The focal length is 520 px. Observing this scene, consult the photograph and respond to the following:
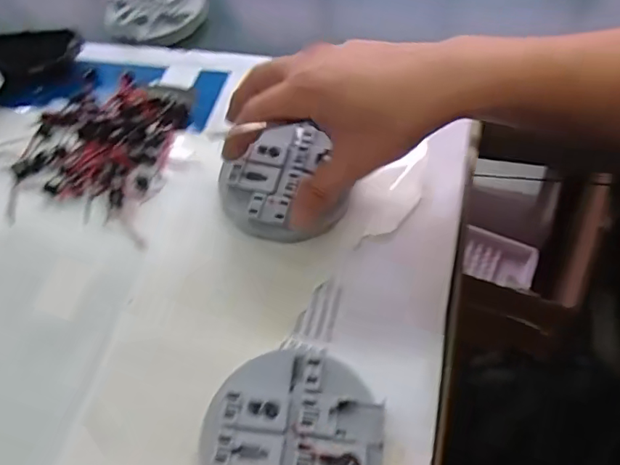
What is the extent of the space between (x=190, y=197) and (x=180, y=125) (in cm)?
8.5

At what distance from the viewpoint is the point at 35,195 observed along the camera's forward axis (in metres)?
0.423

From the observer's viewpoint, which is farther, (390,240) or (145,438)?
(390,240)

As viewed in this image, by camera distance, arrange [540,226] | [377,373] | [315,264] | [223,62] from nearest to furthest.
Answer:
1. [377,373]
2. [315,264]
3. [223,62]
4. [540,226]

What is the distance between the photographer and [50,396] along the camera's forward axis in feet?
1.105

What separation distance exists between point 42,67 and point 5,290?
0.230 metres

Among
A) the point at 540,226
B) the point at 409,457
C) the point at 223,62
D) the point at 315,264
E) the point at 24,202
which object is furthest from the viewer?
the point at 540,226

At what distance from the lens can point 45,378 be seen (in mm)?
344

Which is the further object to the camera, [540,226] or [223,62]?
[540,226]

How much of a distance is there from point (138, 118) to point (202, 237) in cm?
13.3

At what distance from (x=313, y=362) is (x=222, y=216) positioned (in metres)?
0.142

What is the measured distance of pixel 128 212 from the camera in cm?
40.8

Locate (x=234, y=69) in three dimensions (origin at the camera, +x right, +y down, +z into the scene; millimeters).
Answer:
(-71, -154, 493)

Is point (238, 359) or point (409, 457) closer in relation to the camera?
point (409, 457)

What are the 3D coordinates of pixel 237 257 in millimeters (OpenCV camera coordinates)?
(-52, 18, 376)

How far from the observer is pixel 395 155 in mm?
314

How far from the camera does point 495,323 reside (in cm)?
81.9

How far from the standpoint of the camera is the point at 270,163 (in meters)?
0.393

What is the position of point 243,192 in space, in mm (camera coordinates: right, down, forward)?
(-49, -30, 387)

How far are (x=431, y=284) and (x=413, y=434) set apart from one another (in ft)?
0.312

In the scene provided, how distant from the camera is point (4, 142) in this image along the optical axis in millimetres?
457

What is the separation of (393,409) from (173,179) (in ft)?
0.794

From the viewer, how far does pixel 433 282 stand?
0.346 meters
